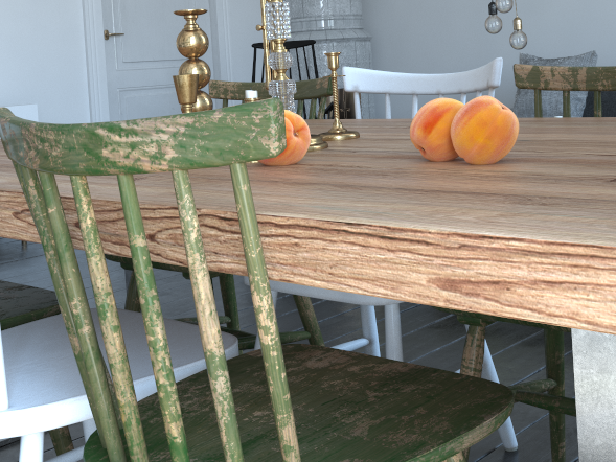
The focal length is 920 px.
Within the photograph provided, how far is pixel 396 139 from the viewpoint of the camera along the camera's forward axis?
160 cm

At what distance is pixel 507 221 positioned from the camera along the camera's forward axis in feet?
2.42

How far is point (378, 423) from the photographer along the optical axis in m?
1.09

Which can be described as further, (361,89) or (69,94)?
(69,94)

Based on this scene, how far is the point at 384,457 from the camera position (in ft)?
3.28

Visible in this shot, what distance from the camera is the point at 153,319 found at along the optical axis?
2.98ft

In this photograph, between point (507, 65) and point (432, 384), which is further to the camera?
point (507, 65)

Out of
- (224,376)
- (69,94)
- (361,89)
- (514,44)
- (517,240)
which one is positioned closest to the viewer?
(517,240)

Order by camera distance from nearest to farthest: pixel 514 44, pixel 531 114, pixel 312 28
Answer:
pixel 514 44 < pixel 531 114 < pixel 312 28

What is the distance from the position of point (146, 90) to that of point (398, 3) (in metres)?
1.94

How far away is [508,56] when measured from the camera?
6081 millimetres

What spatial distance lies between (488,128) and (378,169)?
153 mm

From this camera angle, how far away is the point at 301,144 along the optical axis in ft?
4.26

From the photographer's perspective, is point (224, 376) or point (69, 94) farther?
point (69, 94)

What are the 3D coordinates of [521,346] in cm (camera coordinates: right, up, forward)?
(62, -33, 270)

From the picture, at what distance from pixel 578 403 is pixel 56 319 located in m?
1.01

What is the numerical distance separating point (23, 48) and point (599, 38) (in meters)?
3.54

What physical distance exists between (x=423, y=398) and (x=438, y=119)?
0.35 metres

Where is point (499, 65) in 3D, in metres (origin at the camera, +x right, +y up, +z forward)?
(0.40, 0.34, 1.87)

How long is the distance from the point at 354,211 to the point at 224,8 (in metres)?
5.97

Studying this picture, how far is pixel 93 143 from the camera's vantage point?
87cm

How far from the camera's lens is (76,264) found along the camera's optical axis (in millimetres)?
992

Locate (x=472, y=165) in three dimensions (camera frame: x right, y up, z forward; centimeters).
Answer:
(21, 8, 115)
